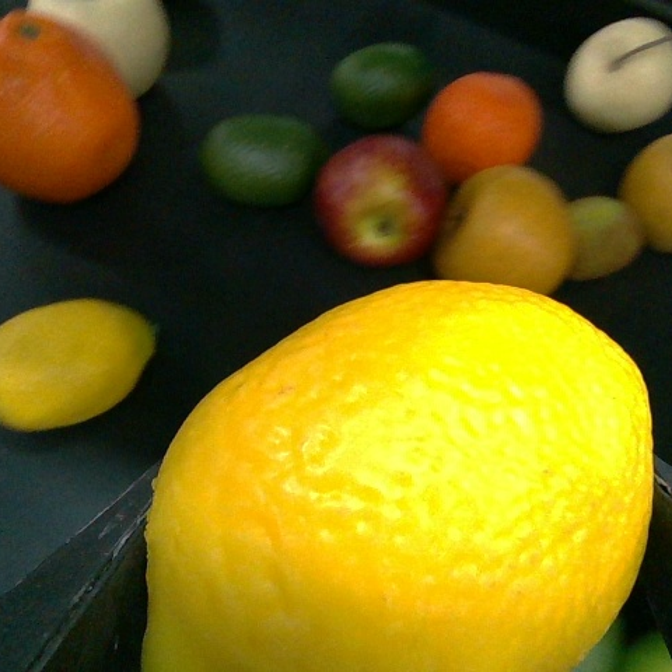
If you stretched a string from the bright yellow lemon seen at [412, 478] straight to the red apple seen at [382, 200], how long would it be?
Approximately 0.275 meters.
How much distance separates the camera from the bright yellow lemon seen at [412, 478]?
Approximately 0.062 meters.
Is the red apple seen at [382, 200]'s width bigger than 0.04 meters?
Yes.
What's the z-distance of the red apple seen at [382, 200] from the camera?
Approximately 0.319 meters.
